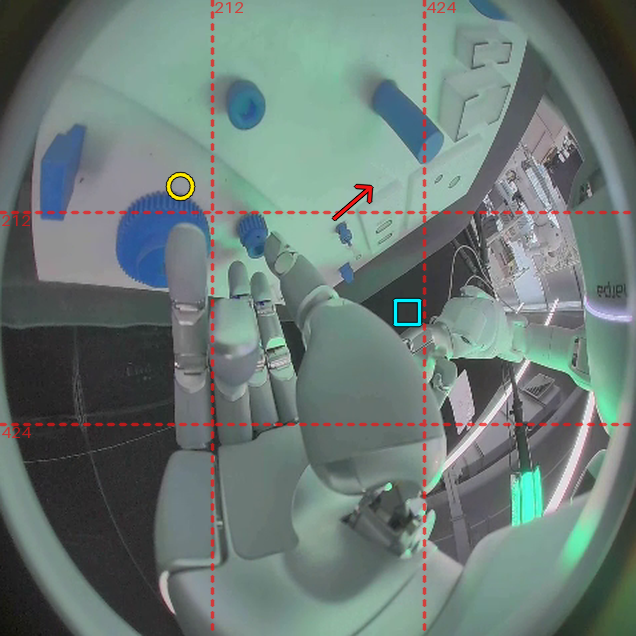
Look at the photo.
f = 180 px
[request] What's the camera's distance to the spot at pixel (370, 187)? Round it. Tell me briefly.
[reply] Approximately 15 centimetres.
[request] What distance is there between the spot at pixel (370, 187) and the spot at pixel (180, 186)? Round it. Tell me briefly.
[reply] About 15 centimetres apart.
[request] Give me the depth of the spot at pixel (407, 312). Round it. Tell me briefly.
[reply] 77 centimetres or so.
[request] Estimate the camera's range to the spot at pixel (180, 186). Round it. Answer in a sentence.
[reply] The depth is 7 centimetres.
